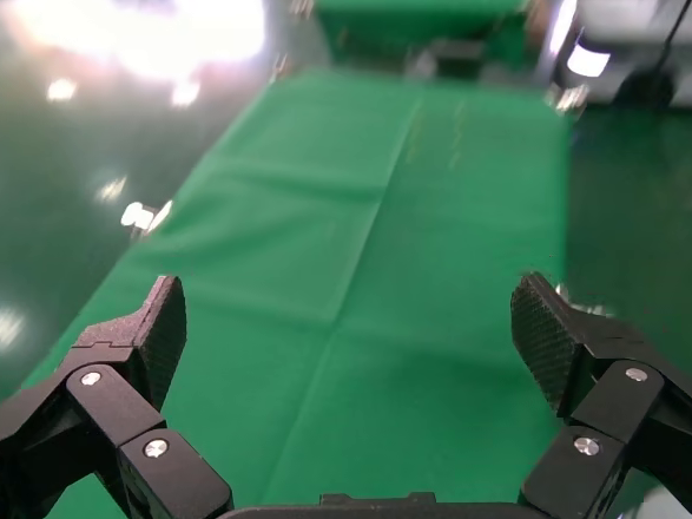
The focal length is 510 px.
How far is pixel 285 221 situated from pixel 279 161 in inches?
5.92

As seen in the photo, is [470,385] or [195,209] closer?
[470,385]

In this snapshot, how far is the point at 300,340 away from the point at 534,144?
0.566 metres

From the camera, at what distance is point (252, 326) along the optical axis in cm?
63.0

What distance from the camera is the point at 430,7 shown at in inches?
52.85

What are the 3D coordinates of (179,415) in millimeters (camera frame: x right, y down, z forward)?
(-180, 169, 542)

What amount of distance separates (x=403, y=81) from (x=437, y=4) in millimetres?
430

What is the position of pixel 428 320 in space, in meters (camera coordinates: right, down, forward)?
(0.101, 0.076, 0.646)

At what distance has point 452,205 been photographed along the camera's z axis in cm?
79.8

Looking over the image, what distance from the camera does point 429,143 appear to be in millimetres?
909

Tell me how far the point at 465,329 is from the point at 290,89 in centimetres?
63.5

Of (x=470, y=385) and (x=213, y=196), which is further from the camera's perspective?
(x=213, y=196)

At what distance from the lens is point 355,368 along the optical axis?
59.4cm

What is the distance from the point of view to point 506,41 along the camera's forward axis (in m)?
1.386

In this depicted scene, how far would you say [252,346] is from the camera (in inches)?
24.00

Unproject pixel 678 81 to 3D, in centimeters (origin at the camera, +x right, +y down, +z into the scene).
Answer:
(120.9, -64.8, 193.9)

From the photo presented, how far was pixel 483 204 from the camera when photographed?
79.9 centimetres

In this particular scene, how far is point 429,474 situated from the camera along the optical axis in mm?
515

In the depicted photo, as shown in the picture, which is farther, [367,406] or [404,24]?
[404,24]

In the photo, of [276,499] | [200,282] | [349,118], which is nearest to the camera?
[276,499]

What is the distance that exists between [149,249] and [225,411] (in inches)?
11.20

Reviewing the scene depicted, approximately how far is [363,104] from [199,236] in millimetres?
447

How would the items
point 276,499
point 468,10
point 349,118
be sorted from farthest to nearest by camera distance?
point 468,10 → point 349,118 → point 276,499
